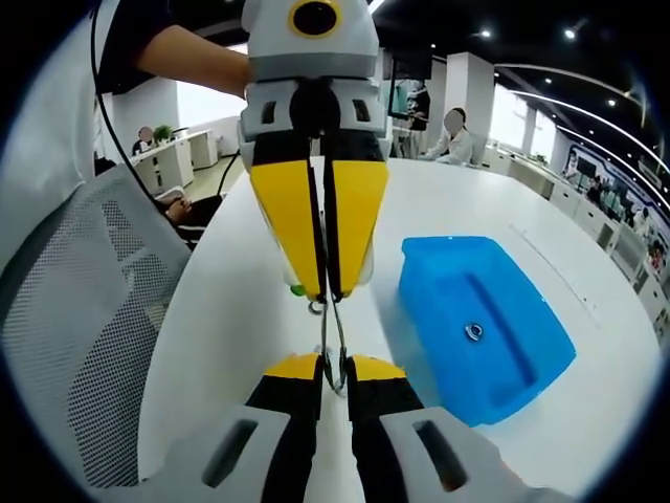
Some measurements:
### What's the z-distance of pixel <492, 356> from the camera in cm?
14.7 cm

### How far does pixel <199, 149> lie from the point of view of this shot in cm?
301.3 cm

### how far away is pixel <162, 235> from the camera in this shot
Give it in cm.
21.4 cm

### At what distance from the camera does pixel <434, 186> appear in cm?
49.2 cm

